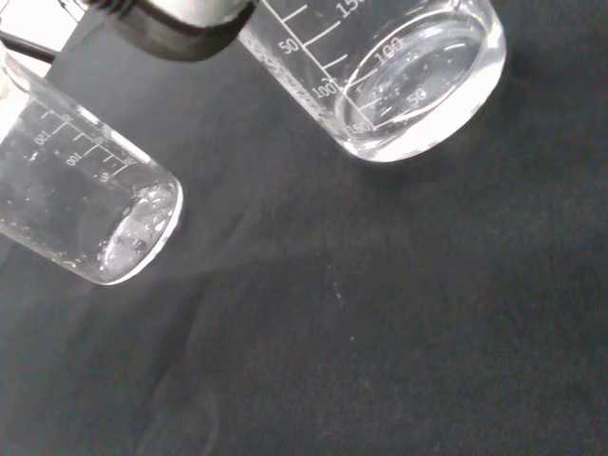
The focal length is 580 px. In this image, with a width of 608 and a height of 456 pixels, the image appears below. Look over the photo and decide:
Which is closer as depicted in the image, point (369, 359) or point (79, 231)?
point (369, 359)

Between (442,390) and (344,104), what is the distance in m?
0.084

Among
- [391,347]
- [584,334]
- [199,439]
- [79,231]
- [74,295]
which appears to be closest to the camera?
[584,334]

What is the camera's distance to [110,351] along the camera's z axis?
0.234m

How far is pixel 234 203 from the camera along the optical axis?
9.34 inches

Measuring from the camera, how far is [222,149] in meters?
0.271

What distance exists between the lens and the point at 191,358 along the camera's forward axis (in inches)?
7.79

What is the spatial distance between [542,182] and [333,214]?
68mm

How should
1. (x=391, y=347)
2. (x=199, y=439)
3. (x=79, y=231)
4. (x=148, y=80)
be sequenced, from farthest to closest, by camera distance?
1. (x=148, y=80)
2. (x=79, y=231)
3. (x=199, y=439)
4. (x=391, y=347)

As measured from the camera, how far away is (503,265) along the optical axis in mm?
139

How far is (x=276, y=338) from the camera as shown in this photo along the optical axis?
176mm

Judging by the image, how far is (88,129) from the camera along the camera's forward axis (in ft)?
0.791

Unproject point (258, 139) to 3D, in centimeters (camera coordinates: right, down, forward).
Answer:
(-2.1, -3.9, 25.4)

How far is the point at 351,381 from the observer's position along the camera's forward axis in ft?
0.489

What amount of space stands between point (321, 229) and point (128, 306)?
0.102 metres

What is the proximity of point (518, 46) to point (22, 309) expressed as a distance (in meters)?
0.281

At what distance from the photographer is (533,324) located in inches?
4.97

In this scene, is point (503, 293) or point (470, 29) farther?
point (470, 29)

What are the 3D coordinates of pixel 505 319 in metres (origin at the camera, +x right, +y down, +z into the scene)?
(0.045, 0.020, 0.131)

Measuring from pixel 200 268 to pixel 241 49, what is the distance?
15.1 centimetres

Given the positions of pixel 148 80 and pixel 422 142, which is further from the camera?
pixel 148 80

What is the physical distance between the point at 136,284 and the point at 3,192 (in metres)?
0.063

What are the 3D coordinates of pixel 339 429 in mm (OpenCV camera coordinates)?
(8, 49, 143)
